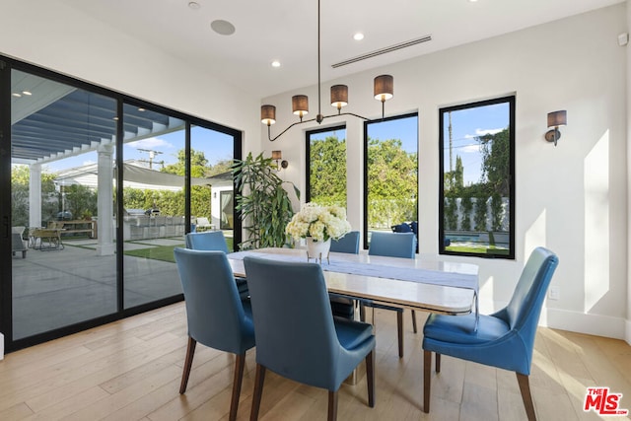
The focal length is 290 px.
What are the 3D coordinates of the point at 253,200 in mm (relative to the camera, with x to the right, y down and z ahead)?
(-926, -148, 4422)

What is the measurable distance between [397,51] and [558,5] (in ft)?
4.93

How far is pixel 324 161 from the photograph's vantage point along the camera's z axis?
459cm

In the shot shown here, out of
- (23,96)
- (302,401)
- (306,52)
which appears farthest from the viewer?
(306,52)

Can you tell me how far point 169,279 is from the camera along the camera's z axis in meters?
3.84

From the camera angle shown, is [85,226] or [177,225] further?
[177,225]

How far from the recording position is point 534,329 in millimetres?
1527

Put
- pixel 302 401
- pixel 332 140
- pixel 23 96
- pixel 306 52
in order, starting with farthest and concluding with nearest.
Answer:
1. pixel 332 140
2. pixel 306 52
3. pixel 23 96
4. pixel 302 401

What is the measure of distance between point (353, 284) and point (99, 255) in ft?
9.49

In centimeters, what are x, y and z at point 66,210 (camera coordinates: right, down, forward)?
(-244, 0, 288)

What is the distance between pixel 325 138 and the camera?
459 cm

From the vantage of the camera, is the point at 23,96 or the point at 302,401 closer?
the point at 302,401

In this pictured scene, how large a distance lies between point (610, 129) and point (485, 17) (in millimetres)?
1592

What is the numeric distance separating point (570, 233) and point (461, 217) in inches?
39.4

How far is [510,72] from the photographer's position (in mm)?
3176

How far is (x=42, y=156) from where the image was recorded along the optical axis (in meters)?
2.71

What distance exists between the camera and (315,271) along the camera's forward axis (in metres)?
1.25

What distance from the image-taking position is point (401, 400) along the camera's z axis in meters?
1.85

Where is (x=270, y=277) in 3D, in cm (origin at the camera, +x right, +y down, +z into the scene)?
(-21, 31, 135)

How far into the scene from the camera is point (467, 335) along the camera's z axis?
1.65 metres

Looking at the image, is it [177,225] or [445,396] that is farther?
[177,225]

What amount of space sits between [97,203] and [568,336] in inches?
192

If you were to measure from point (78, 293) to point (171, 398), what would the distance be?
1.87 metres
